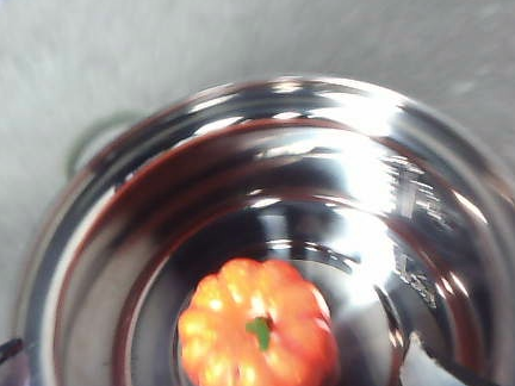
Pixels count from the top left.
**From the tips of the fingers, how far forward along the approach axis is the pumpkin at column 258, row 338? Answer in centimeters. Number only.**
10.0

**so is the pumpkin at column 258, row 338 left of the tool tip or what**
No.

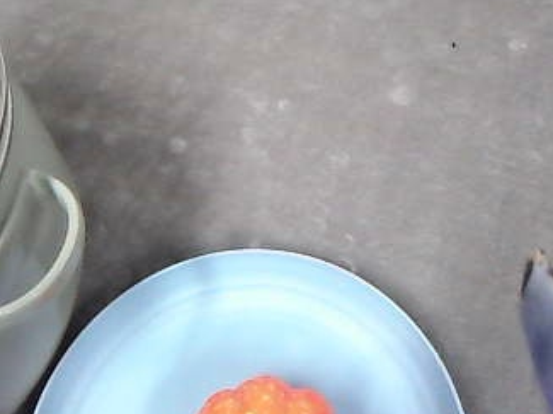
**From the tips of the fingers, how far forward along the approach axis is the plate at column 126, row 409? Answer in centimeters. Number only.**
18.7

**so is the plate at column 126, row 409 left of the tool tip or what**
Yes.

